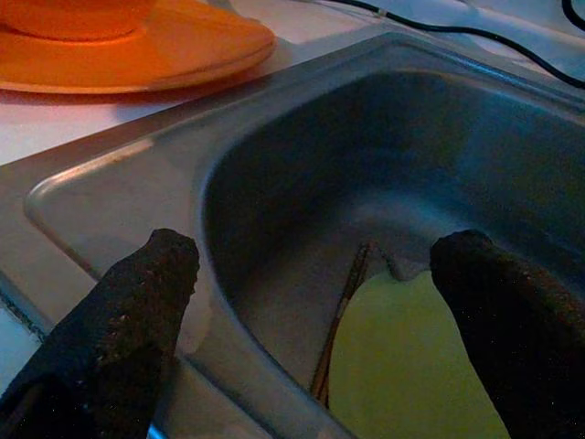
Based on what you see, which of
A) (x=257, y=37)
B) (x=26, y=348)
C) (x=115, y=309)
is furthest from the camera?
(x=257, y=37)

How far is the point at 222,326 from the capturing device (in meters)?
0.103

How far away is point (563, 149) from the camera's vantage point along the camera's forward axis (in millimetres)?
311

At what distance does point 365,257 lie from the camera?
0.365 meters

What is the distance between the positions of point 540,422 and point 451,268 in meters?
0.038

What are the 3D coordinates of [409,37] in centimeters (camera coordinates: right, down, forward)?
(12.5, -18.2, 37.4)

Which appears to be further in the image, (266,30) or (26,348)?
(266,30)

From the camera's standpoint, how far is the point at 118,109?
0.611ft

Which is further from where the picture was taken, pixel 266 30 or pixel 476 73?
pixel 476 73

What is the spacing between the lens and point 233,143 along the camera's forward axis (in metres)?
0.186

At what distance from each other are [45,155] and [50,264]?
0.199 feet

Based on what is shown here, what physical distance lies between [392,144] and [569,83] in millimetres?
179

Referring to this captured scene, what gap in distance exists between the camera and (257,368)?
95mm

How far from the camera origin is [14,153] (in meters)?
0.150

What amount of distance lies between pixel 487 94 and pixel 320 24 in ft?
0.575

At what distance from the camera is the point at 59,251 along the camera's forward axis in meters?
0.114

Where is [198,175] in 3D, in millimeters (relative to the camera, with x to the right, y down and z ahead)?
(-39, -17, 157)

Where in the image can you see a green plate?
(411,365)
